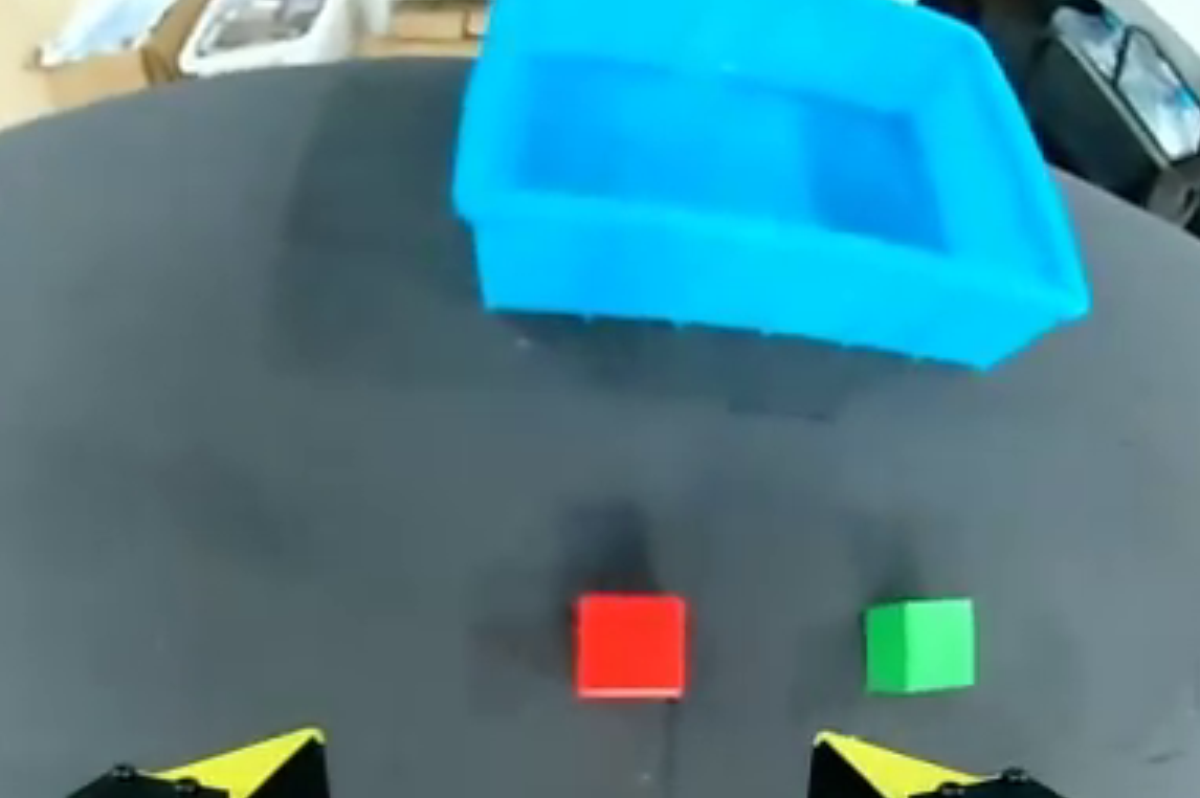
**Would pushing the red cube at (x=632, y=642) to the left, as seen from the camera, move it toward the green cube at (x=918, y=642)?
1) no
2) yes**
1) no

**Which is horizontally closer to the left edge of the image, the red cube at (x=632, y=642) or the green cube at (x=918, y=642)?
1) the red cube
2) the green cube**
1) the red cube

